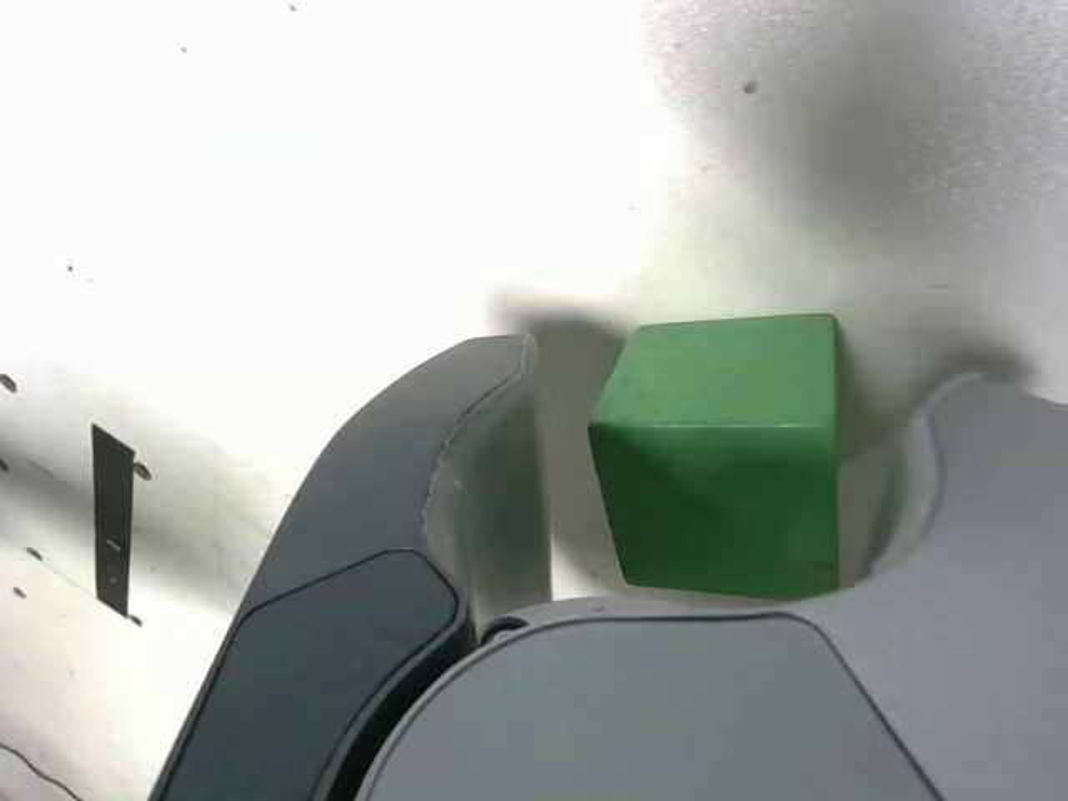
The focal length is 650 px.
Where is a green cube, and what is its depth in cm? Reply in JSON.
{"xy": [713, 416], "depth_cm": 10.9}
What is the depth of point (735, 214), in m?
0.124
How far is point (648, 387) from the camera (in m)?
0.121
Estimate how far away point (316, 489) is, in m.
0.087
